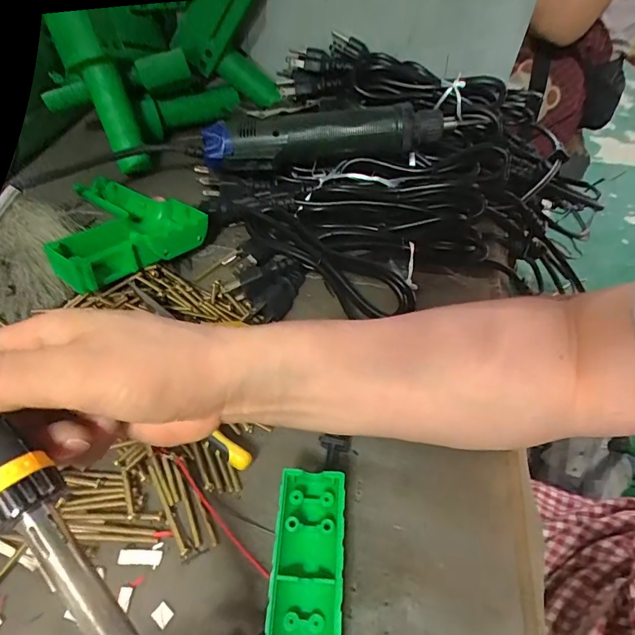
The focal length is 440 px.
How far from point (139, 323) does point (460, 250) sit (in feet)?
0.961

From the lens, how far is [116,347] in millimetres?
160

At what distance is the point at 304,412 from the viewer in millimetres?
210

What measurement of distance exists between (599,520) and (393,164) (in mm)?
348

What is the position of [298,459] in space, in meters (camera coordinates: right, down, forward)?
(-0.012, 0.087, 0.269)

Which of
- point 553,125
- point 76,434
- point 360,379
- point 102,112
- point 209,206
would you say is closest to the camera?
point 76,434

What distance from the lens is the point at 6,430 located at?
15.2 cm

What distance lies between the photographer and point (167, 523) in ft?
0.802

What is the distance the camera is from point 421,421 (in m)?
0.231

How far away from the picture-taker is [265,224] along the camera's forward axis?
37.7 centimetres

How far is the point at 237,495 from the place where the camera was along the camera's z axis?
0.841 feet

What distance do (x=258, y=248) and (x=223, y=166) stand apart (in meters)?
0.107

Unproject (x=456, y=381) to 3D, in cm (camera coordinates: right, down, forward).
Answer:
(7.2, 3.3, 22.6)

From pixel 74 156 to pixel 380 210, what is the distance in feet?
1.156

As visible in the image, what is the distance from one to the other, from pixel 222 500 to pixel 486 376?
16.5cm

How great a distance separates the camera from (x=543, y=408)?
0.241 metres

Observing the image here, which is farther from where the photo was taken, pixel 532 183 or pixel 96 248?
pixel 532 183

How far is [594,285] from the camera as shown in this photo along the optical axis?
4.947 feet

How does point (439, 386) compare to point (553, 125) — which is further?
point (553, 125)

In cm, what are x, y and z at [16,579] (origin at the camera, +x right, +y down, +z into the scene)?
(-15.6, 13.6, 22.7)

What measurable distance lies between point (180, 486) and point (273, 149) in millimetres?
293

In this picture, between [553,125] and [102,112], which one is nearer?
[102,112]

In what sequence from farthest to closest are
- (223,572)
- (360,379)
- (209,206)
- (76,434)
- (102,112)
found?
1. (102,112)
2. (209,206)
3. (223,572)
4. (360,379)
5. (76,434)
